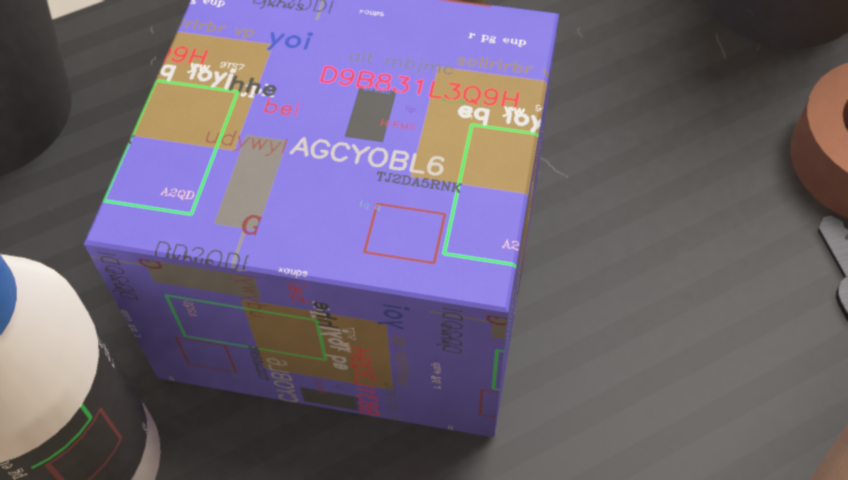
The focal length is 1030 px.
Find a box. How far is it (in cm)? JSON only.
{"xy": [334, 203], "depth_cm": 24.0}
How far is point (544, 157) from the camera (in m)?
0.339
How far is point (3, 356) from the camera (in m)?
0.208
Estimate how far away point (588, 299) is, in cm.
31.0
